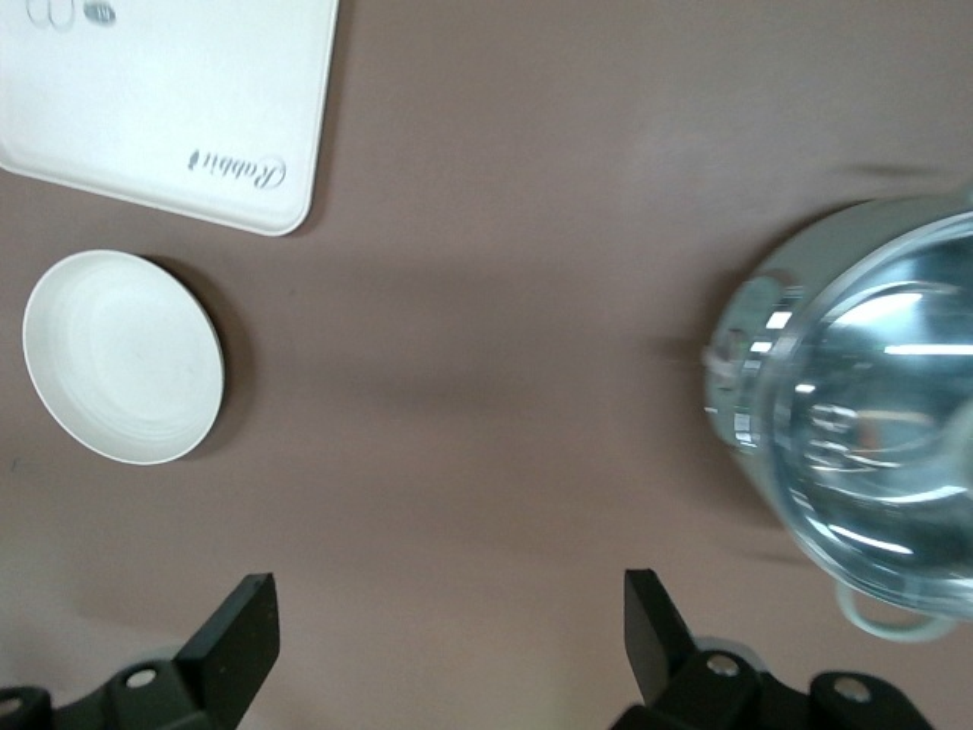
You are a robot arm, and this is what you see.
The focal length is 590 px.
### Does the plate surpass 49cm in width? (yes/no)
No.

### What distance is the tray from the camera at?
About 47.8cm.

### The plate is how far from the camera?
About 55.4cm.

